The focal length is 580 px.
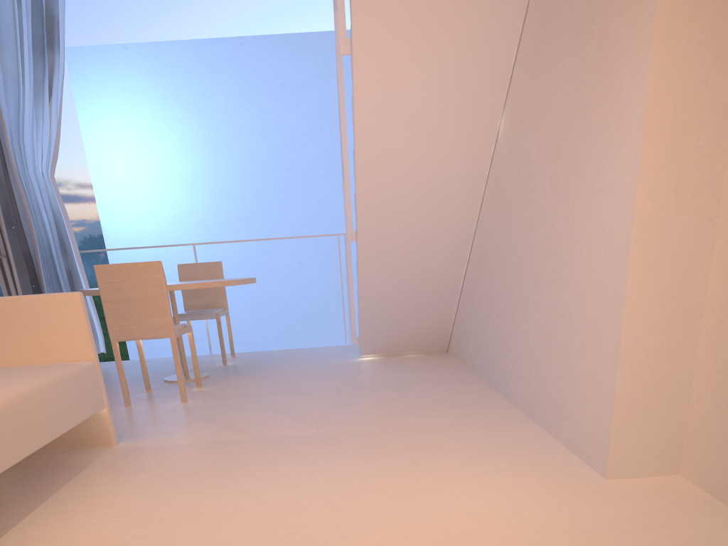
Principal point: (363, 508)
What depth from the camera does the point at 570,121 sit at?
1043mm

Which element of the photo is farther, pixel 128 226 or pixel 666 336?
pixel 128 226

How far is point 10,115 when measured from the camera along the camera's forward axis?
2.31 meters

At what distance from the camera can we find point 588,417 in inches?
41.7

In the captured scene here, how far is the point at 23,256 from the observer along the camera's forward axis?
7.99ft

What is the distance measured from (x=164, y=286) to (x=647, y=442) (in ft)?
4.50

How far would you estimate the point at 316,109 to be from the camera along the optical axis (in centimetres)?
759

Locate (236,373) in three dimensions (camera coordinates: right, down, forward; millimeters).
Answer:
(-496, -523, 2272)

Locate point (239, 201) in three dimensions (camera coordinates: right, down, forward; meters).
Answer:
(-1.69, -4.17, 7.96)

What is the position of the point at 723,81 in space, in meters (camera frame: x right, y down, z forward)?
(0.48, -0.57, 0.79)

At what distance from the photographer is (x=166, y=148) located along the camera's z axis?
25.2 ft

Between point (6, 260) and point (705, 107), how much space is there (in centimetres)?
266

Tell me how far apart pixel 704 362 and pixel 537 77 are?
0.73 metres

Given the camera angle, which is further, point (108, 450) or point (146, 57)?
point (146, 57)

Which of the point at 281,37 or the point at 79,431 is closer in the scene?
the point at 79,431

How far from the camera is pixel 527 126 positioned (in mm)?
1271

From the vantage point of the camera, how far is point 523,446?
1208 millimetres

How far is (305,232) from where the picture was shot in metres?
8.14

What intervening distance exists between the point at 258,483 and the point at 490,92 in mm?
1093

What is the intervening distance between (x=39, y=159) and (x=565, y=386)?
242 cm

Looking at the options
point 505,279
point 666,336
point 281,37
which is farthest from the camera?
point 281,37

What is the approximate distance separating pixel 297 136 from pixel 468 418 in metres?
7.88

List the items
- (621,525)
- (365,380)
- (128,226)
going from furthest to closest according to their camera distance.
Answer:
(128,226) → (365,380) → (621,525)
